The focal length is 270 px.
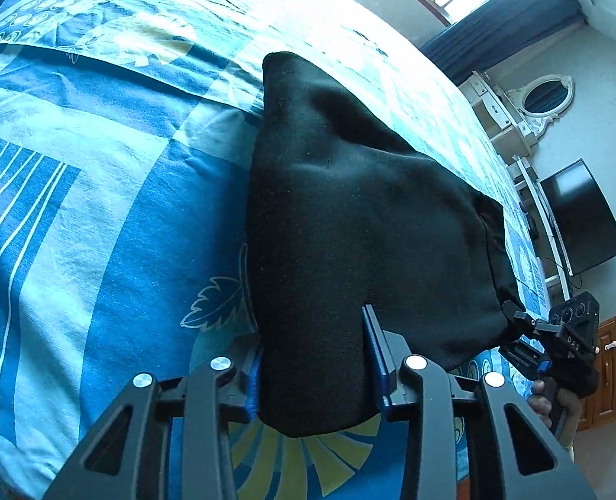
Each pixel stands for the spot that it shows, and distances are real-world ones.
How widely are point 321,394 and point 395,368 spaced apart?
28 millimetres

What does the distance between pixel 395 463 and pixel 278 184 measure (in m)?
0.20

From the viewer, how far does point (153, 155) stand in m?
0.13

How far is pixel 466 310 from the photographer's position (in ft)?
0.60

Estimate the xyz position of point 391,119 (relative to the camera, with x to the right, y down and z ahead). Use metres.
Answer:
(0.121, -0.190, 0.341)

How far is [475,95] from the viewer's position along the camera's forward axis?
2073 mm

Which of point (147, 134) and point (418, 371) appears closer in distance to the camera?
point (418, 371)

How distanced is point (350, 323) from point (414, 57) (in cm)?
116.1

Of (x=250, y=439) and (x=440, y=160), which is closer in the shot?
(x=250, y=439)

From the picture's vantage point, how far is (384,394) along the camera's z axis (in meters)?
0.07

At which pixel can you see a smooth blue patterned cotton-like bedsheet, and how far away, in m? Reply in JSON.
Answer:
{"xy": [103, 209], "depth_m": 0.107}

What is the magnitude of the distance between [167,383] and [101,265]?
6.9cm

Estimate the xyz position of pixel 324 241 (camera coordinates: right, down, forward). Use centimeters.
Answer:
(0.7, -0.3, 11.5)

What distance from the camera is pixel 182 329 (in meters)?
0.11

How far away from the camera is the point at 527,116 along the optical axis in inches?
70.09

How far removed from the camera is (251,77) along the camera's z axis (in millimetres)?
208

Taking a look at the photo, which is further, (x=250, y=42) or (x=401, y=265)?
(x=250, y=42)

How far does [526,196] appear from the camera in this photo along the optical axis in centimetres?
157.8
